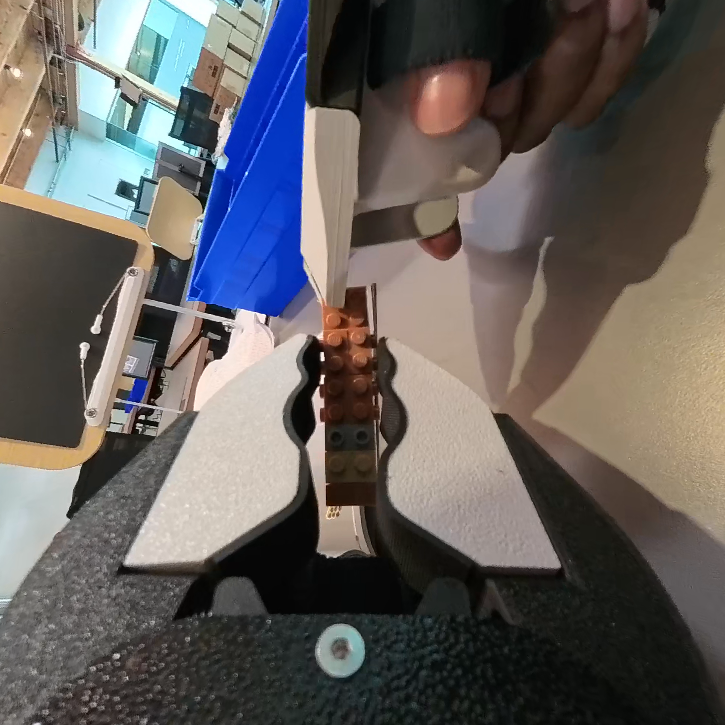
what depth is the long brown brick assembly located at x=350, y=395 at 128 mm
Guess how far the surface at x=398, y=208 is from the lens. 164 mm
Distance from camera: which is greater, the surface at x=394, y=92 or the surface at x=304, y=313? The surface at x=304, y=313
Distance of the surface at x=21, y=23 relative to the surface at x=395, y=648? 7558 mm
